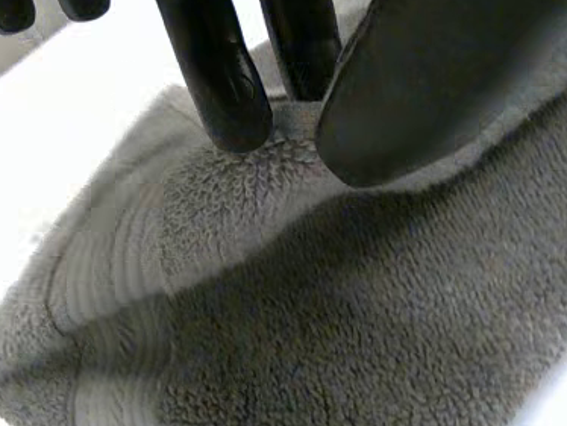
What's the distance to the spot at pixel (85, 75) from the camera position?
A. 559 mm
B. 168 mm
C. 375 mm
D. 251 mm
A
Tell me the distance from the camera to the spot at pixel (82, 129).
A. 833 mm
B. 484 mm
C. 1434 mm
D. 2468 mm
B
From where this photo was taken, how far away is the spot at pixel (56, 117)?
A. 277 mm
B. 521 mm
B
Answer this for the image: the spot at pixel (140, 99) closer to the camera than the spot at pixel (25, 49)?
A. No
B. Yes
B
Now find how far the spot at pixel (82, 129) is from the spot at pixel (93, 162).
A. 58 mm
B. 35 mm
A
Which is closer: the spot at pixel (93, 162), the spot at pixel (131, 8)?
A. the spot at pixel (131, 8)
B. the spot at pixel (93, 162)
B
